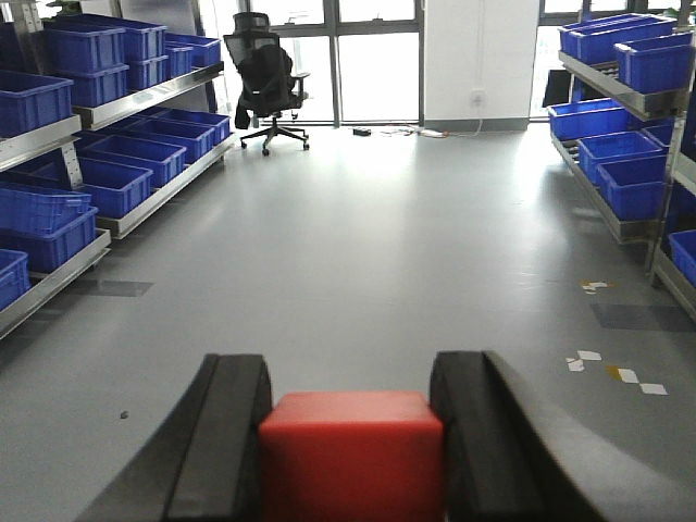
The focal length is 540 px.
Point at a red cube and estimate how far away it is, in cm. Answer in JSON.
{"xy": [349, 456], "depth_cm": 9.0}
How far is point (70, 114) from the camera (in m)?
2.160
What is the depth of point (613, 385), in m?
1.642
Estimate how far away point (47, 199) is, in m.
2.004
